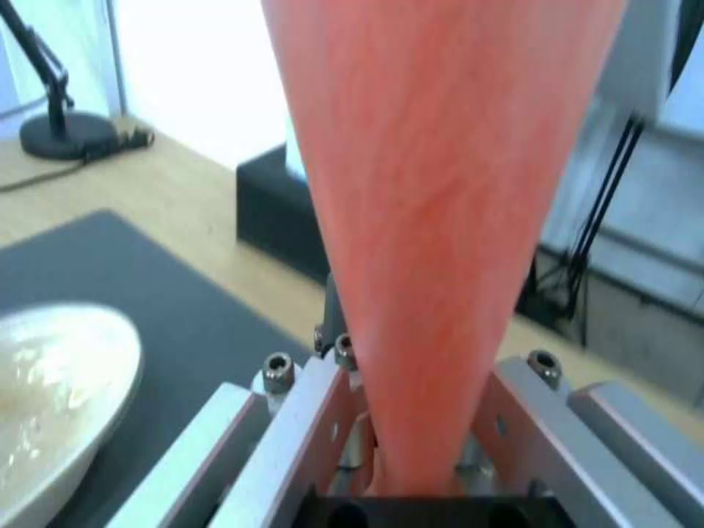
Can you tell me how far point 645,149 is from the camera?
1.850 meters

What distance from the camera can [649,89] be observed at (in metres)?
1.060

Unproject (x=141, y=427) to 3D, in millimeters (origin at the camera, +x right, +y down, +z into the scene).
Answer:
(-180, 105, 300)

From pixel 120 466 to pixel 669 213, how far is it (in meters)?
2.481

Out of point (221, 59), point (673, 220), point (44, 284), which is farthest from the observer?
point (673, 220)

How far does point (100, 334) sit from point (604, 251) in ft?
8.107

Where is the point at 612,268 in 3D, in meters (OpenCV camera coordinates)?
(1.534, 0.022, 2.092)

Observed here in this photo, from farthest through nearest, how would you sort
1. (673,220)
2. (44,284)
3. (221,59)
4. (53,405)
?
(673,220) > (221,59) > (44,284) > (53,405)

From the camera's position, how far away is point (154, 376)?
33.4cm

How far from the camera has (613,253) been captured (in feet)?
6.796

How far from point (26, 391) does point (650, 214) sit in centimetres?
251.2

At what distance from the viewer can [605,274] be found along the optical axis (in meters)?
2.100

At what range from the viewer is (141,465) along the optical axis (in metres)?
0.281

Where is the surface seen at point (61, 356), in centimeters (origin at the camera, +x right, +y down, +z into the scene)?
(-22.8, 5.5, 27.6)

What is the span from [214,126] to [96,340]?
0.448 meters

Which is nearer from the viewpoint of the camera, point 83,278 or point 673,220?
point 83,278

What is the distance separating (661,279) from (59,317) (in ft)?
8.549

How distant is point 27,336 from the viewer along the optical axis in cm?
27.6

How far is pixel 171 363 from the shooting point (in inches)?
13.63

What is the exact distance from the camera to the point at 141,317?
1.230 feet

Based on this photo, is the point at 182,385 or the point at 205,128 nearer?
the point at 182,385

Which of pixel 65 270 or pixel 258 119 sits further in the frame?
pixel 258 119

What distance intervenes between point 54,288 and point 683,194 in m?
2.509
